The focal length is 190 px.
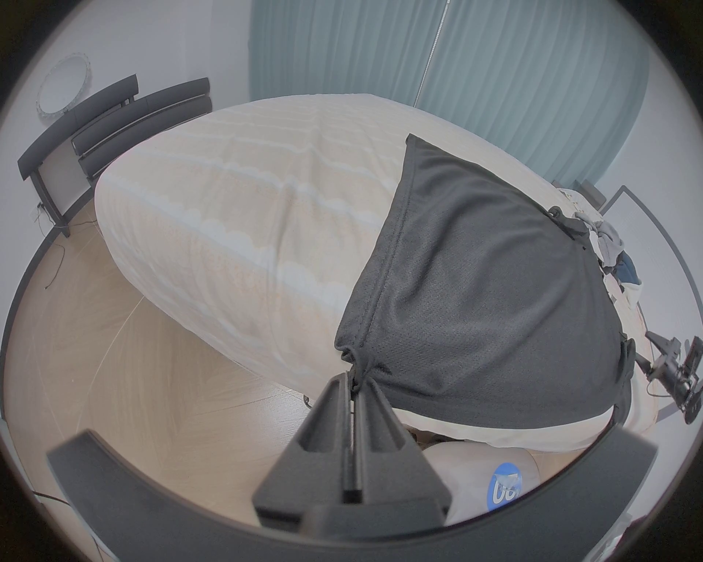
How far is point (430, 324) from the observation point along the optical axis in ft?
0.349

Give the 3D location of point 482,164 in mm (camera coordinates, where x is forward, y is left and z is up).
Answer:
(383, -341, 305)

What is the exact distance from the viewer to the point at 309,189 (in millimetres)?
160

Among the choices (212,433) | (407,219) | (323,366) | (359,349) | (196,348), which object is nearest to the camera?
(359,349)

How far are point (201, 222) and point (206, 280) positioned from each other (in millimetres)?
47

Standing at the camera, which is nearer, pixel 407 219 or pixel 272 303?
pixel 272 303

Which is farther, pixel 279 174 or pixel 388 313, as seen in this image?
pixel 279 174

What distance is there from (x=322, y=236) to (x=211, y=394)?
53.2 centimetres

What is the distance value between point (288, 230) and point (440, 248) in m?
0.117

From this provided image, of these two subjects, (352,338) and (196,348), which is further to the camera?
(196,348)

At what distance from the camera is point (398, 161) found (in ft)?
0.783

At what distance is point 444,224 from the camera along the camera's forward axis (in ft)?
0.507

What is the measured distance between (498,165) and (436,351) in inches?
26.68

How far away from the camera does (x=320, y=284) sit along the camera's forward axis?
11.7 centimetres

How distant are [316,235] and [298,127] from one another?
27.7 cm

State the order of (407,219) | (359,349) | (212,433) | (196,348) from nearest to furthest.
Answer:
1. (359,349)
2. (407,219)
3. (212,433)
4. (196,348)

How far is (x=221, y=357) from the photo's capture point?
0.433 metres

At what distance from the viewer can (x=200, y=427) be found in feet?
1.062

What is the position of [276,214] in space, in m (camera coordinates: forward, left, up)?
(0.137, 0.058, 0.051)

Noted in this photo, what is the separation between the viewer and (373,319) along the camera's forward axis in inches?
4.18

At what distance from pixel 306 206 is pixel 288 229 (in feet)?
0.096

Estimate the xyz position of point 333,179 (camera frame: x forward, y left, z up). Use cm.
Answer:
(17.8, 1.8, 10.3)

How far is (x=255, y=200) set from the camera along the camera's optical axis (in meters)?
0.142
